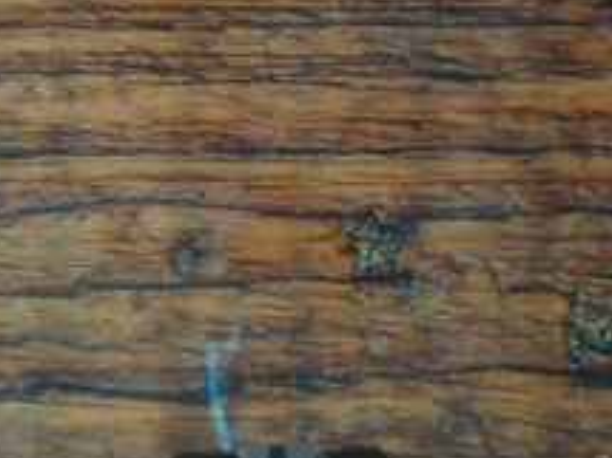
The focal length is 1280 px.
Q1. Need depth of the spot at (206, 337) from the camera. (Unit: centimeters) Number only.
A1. 45.2

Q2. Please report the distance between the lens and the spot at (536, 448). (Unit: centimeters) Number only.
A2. 45.4

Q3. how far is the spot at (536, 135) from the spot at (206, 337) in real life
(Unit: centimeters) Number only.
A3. 13.5

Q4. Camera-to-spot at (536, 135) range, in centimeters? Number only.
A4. 44.9

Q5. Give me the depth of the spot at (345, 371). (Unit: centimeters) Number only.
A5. 45.3

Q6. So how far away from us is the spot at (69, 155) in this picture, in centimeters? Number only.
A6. 44.7

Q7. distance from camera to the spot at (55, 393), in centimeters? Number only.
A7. 45.2

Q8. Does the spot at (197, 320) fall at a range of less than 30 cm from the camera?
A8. No.

